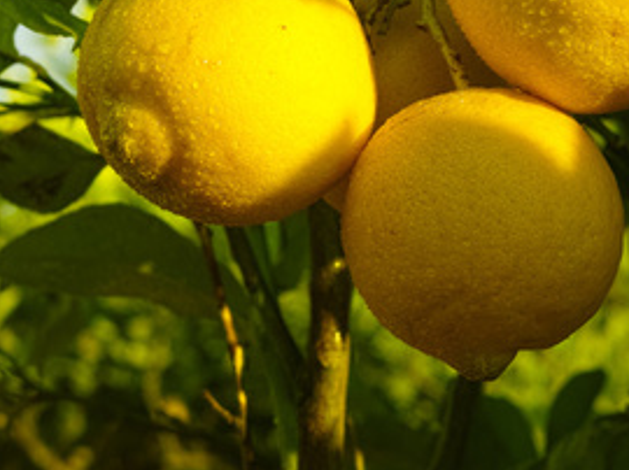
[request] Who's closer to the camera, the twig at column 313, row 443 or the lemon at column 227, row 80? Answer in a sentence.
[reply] Comparing how far the twig at column 313, row 443 and the lemon at column 227, row 80 are from the camera, the nearer is the lemon.
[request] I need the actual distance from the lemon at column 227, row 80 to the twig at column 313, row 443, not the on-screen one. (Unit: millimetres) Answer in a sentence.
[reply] The straight-line distance between the lemon at column 227, row 80 and the twig at column 313, row 443 is 179 mm.
